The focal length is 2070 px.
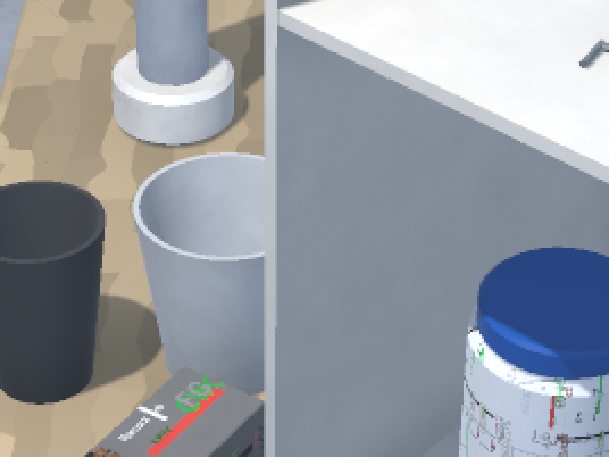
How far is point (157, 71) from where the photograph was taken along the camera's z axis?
1.23 m

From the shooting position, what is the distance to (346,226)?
876 mm

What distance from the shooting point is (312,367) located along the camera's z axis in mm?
901

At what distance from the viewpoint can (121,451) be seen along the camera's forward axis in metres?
0.97
